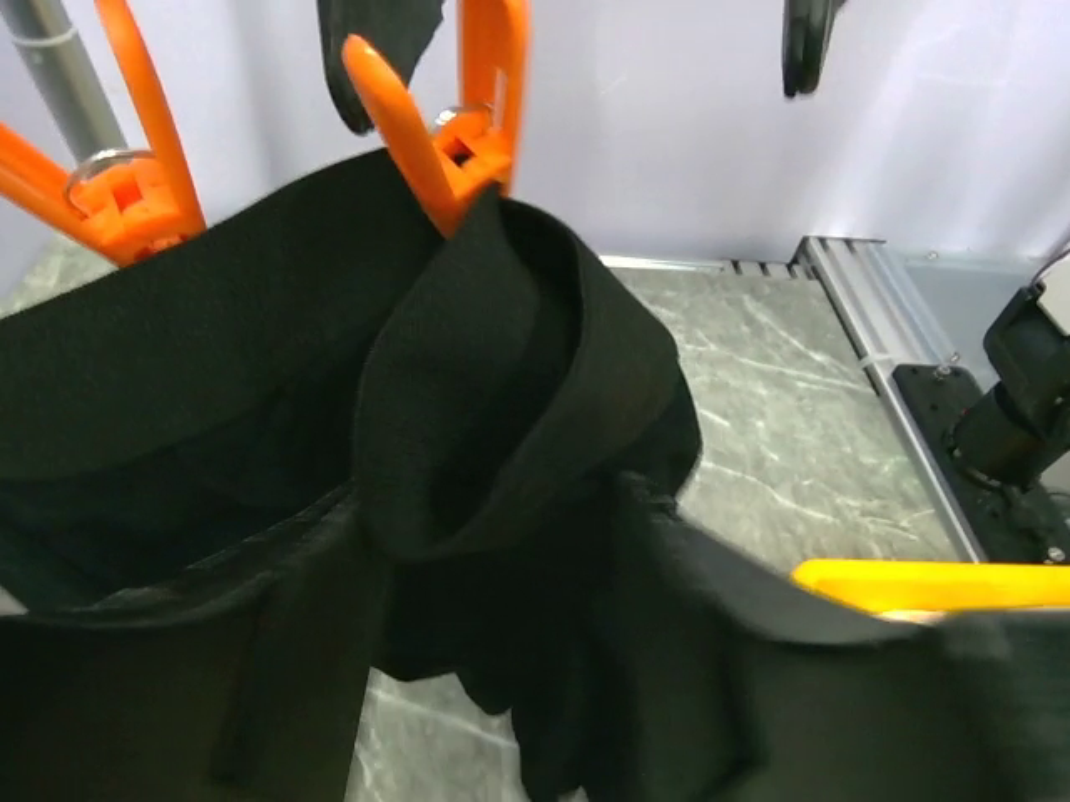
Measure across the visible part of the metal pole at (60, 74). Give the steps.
Physical span ≈ 2.3 cm
Opposite edges: (37, 86), (89, 60)
Span in pixels = √((89 - 37)² + (86 - 60)²) = 58 px
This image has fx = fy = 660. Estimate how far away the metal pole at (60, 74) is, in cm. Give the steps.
Distance from the camera = focal length · physical span / span in pixels = 660 · 2.3 / 58 = 26.2 cm
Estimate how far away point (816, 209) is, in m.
0.662
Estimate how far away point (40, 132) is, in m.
0.547
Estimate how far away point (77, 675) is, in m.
0.048
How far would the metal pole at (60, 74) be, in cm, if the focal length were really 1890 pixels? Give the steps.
Distance from the camera = focal length · physical span / span in pixels = 1890 · 2.3 / 58 = 74.9 cm
